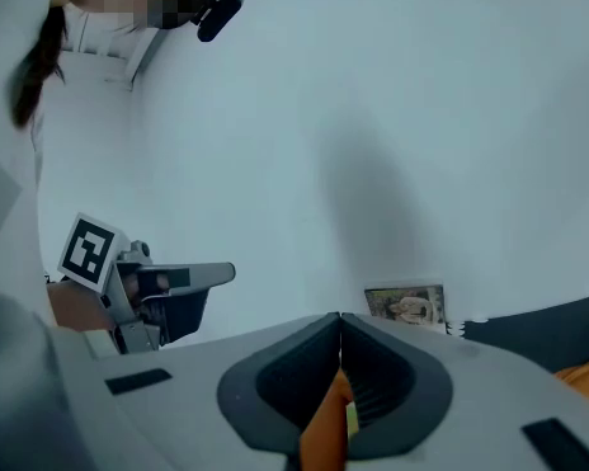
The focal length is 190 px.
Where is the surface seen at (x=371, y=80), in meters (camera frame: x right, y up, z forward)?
(0.183, 0.413, 0.390)

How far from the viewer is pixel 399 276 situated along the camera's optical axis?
1.559 ft

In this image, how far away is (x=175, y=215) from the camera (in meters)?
1.197

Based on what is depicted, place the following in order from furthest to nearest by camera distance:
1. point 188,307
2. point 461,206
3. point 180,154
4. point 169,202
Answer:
1. point 169,202
2. point 180,154
3. point 461,206
4. point 188,307

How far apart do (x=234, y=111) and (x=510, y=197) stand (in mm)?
961

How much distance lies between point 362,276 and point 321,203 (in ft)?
0.826

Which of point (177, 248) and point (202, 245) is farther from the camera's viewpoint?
point (177, 248)

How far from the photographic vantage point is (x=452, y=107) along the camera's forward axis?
11.57 inches

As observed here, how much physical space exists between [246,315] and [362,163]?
35.72 inches

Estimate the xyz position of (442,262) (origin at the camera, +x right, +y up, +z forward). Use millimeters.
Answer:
(372, -74, 396)

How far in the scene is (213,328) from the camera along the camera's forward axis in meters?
1.311

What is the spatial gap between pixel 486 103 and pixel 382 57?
294 millimetres

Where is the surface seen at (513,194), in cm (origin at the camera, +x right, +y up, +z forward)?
(49.0, 9.0, 25.4)

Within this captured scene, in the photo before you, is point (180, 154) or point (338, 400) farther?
point (180, 154)

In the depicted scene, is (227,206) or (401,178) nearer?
(401,178)

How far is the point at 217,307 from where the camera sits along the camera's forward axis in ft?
3.815

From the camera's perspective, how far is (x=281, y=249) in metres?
0.711

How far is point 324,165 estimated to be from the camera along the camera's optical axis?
0.532 m

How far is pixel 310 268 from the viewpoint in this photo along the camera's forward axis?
654mm

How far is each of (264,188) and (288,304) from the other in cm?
45.9

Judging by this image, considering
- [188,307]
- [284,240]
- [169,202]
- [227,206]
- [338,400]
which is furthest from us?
[169,202]

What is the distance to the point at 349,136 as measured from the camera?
46.7 centimetres

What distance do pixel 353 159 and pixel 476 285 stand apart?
18.86 inches
